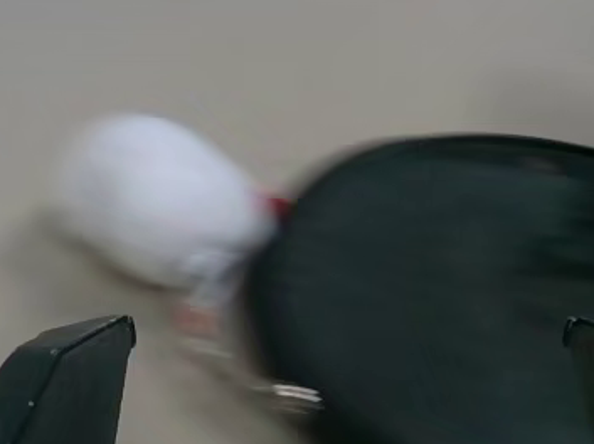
Query: Depth estimate for the surface at (41, 263), please. No need to be exact.
Result: ~21 centimetres
Query: Looking at this photo, what's the depth of the surface at (450, 313)? No need to be exact.
Result: ~20 centimetres
Query: The surface at (455, 258) vs the surface at (332, 157): is the first one farther from the camera? (yes/no)
Result: no
Query: What distance is the surface at (381, 401) from the camera at? No need to be exact.
Result: ~17 centimetres
Query: Check whether the distance from the camera to the surface at (248, 317) exceeds 13 centimetres. (yes/no)
Result: yes
Query: How far into the scene is the surface at (128, 135), counting from the camera? No need to be exact.
Result: ~21 centimetres
